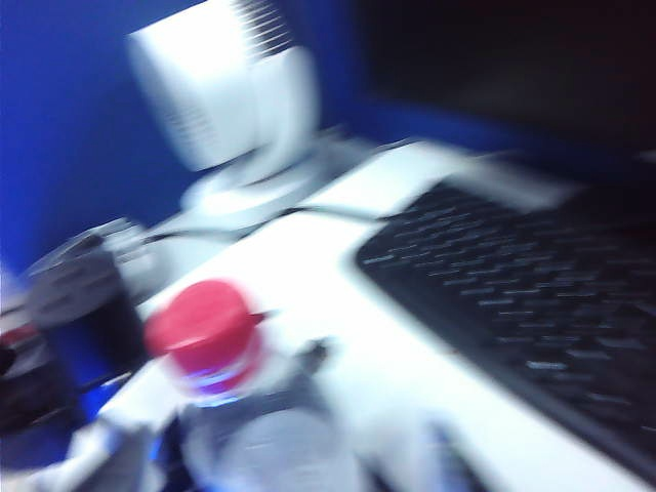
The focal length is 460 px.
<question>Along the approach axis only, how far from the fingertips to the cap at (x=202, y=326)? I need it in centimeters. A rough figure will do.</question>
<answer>4</answer>
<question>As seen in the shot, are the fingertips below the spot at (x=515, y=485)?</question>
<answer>no</answer>
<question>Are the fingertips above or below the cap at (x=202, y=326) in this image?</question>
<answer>below</answer>
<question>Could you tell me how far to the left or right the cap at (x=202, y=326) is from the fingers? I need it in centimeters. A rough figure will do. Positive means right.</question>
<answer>-3</answer>
